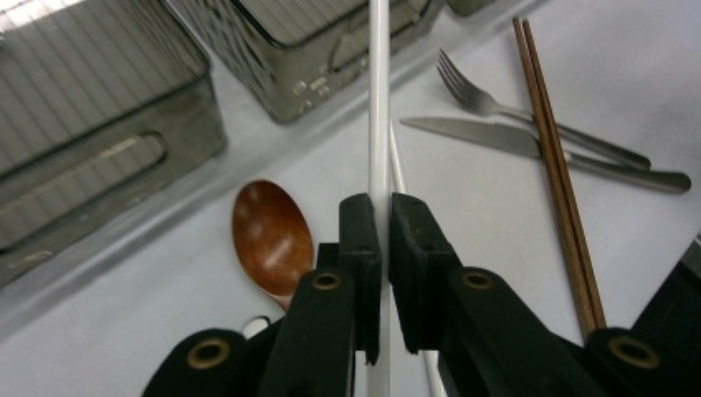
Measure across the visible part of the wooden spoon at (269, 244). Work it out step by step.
Real span ≈ 4.2 cm
Edges: (245, 269), (299, 214)
Apparent span = √((299 − 245)² + (269 − 214)²) = 77 px
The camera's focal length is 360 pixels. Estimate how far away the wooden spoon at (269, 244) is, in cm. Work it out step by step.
Depth = focal length × real span / apparent span = 360 × 4.2 / 77 = 19.6 cm
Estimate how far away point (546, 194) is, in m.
0.255
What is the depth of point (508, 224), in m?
0.243
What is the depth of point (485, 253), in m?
0.233
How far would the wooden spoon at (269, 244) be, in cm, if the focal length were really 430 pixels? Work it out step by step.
Depth = focal length × real span / apparent span = 430 × 4.2 / 77 = 23.5 cm
